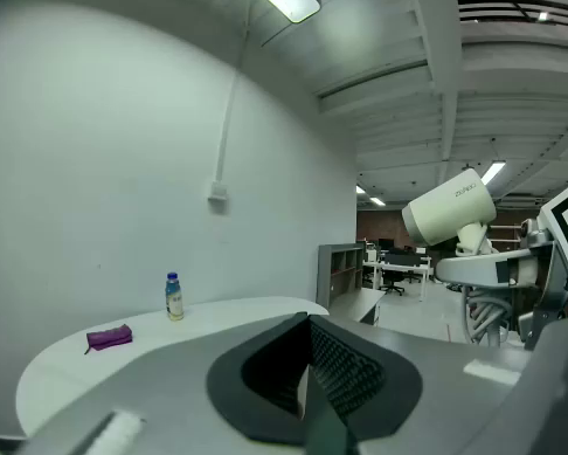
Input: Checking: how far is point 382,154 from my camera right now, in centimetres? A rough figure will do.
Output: 284 centimetres
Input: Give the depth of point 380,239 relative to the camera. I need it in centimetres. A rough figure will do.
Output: 483 centimetres
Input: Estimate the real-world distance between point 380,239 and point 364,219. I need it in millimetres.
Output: 793 millimetres
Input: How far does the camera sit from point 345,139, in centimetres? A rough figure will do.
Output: 218 centimetres
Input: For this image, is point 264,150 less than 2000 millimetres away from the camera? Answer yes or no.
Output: yes
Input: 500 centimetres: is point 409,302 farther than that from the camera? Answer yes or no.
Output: no
